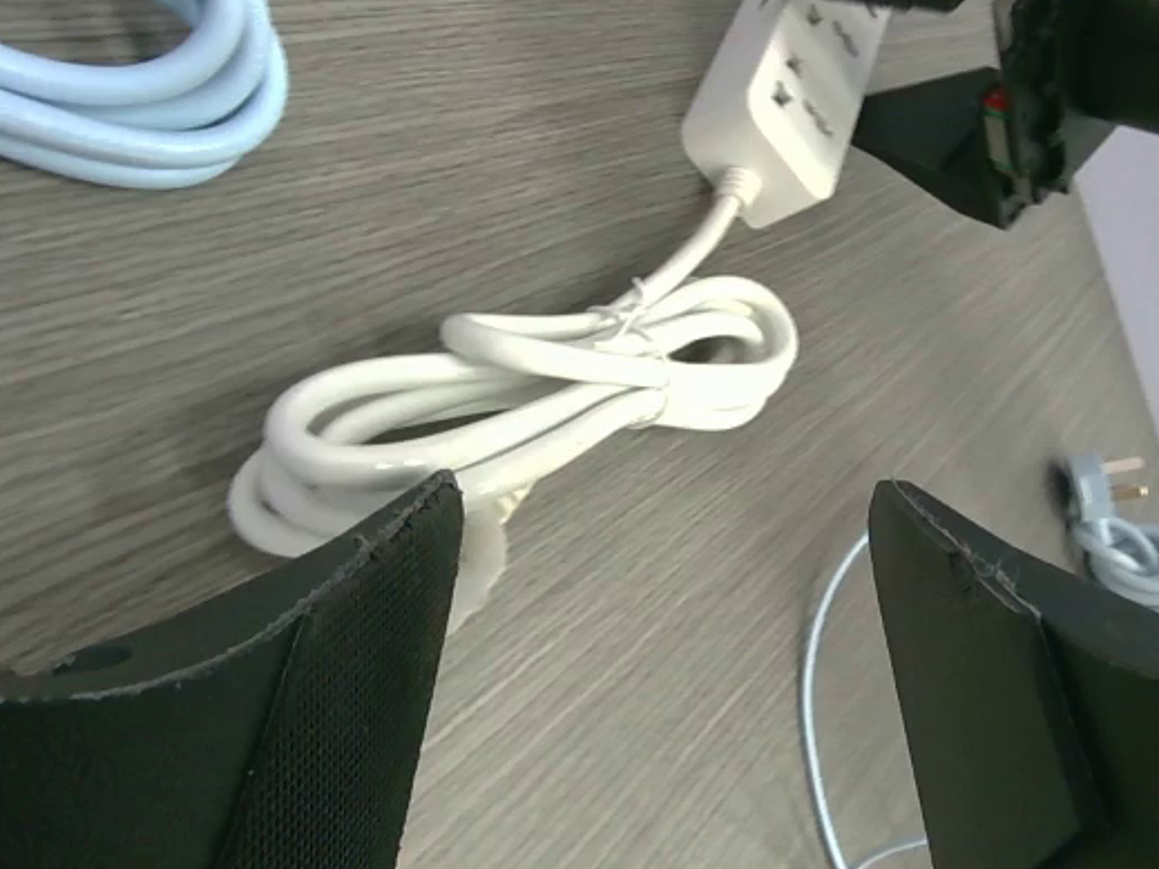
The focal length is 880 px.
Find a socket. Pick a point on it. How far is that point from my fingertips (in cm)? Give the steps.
Where the fingertips would meet: at (672, 496), depth ≈ 14.9 cm
Socket: at (776, 103), depth ≈ 29.2 cm
Forward = object depth − fingertip depth = 29.2 − 14.9 = 14.3 cm
Right of the fingertips ≈ 3.1 cm
Down from the fingertips ≈ -11.3 cm
Distance = √(forward² + right² + down²) = √(14.3² + 3.1² + (-11.3)²) = 18.5 cm
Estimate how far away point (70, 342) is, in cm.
15.8
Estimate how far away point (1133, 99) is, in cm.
25.7
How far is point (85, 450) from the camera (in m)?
0.157
